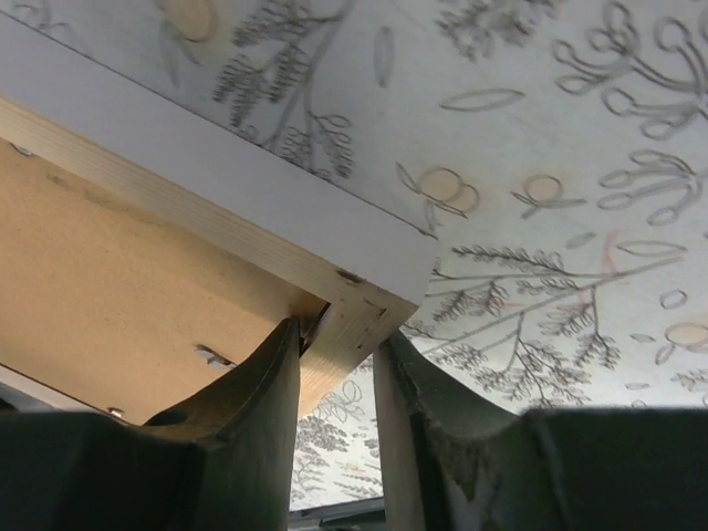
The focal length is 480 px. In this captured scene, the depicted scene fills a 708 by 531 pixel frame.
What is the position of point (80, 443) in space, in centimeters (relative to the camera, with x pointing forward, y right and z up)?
(3.2, -1.9, -1.2)

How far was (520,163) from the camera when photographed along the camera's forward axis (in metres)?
0.093

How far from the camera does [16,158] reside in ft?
0.425

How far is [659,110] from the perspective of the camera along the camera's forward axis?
7.7 cm

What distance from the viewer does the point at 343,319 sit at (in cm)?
12.2

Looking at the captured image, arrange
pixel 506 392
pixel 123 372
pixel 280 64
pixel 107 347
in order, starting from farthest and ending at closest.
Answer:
pixel 123 372 > pixel 107 347 > pixel 506 392 > pixel 280 64

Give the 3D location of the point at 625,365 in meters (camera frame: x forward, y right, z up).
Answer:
(0.130, 0.073, -0.027)

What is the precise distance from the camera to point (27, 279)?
0.194m

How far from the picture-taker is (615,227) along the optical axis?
97 millimetres

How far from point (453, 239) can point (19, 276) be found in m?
0.183

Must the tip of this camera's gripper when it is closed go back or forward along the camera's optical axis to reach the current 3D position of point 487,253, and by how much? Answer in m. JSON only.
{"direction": "back", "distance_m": 0.035}

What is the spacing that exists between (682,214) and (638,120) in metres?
0.023

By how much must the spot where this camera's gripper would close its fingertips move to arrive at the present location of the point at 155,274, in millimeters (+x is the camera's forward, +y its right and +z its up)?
(7, -61, 17)

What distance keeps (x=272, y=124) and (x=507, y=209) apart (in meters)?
0.054

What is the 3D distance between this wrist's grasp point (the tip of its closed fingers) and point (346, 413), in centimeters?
8.8

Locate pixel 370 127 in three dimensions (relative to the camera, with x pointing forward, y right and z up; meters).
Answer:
(0.097, 0.003, 0.028)

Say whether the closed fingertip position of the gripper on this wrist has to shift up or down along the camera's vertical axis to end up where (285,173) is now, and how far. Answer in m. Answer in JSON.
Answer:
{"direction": "up", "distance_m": 0.041}

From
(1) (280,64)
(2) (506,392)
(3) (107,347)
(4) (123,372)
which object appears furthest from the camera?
(4) (123,372)

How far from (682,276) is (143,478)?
0.353ft

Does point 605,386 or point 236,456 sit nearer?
point 236,456

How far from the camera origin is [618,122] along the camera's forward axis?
0.266 ft

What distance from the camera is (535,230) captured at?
104mm

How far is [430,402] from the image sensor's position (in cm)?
8.2

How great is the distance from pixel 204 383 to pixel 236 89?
160 mm

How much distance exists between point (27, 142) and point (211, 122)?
4.1 centimetres

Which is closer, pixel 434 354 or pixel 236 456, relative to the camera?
pixel 236 456
